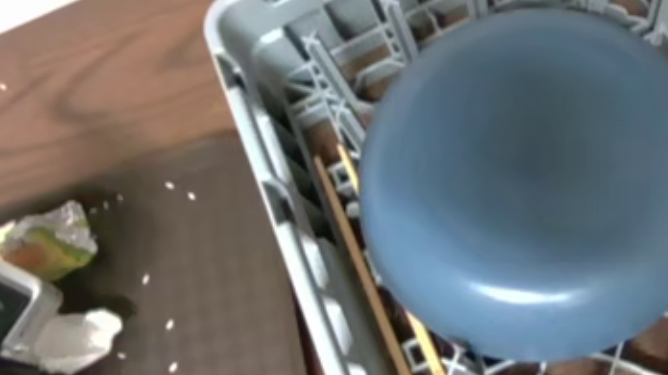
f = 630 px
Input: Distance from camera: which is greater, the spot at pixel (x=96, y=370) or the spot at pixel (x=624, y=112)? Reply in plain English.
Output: The spot at pixel (x=96, y=370) lies farther out.
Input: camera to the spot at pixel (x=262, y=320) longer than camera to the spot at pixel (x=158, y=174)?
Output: No.
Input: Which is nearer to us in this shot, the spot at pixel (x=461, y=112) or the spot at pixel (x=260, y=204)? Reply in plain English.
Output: the spot at pixel (x=461, y=112)
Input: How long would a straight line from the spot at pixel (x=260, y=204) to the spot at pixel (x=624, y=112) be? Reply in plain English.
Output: I get 26.5 cm.
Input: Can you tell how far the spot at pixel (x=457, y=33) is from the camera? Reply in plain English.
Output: Around 33.9 cm.
